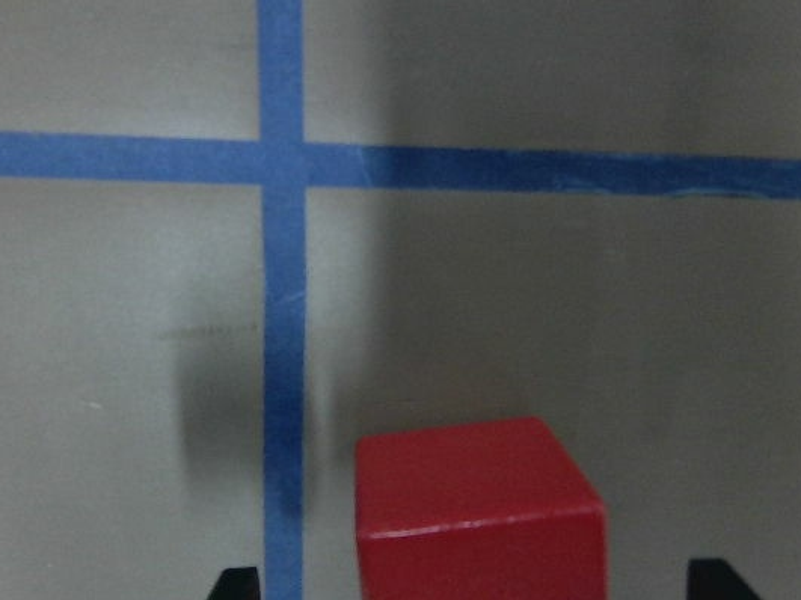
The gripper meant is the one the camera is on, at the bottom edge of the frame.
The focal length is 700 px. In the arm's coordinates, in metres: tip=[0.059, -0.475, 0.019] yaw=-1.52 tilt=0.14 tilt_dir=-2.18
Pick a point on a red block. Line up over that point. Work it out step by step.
Red block: at (481, 522)
Where the gripper would land: (468, 579)
Offset right in the picture ≈ -0.001 m
Offset up in the picture ≈ 0.022 m
Picture right, in the arm's axes = (cos(yaw), sin(yaw)) = (cos(-1.52), sin(-1.52)) = (0.051, -0.999)
Picture up, in the arm's axes = (-sin(yaw), cos(yaw)) = (0.999, 0.051)
Move = offset right × picture right + offset up × picture up = -0.001 × (0.051, -0.999) + 0.022 × (0.999, 0.051) = (0.022, 0.002) m
Goal = tip + move = (0.059, -0.475) + (0.022, 0.002) = (0.081, -0.473) m
Length of the move = √(0.022² + 0.002²) = 0.022 m
Lined up already (within 0.02 m)? 0.022 ≥ 0.02, so no
